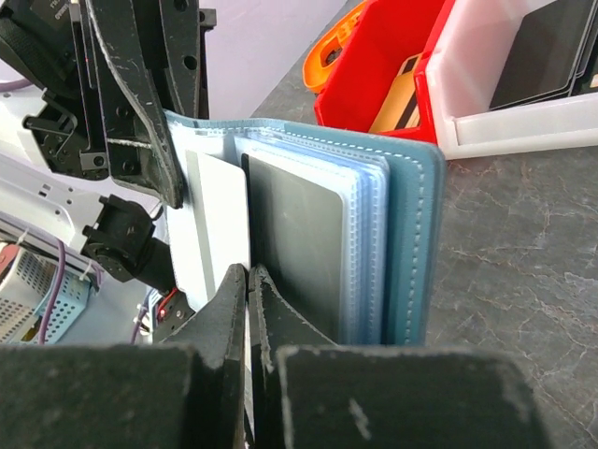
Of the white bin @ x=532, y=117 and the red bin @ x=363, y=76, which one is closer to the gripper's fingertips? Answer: the white bin
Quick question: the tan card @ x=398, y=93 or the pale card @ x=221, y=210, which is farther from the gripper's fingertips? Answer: the tan card
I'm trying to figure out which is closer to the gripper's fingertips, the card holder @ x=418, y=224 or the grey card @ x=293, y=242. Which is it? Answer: the grey card
